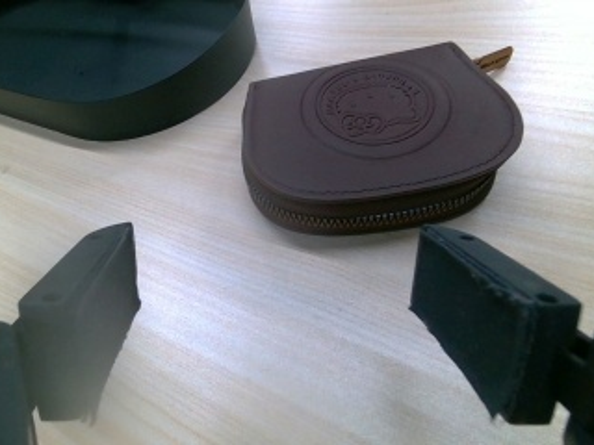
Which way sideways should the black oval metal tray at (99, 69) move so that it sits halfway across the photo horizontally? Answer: right
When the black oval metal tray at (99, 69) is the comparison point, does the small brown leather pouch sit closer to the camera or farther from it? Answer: closer
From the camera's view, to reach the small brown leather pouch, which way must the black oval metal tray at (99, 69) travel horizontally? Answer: right
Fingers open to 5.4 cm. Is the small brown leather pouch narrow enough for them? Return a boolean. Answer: false
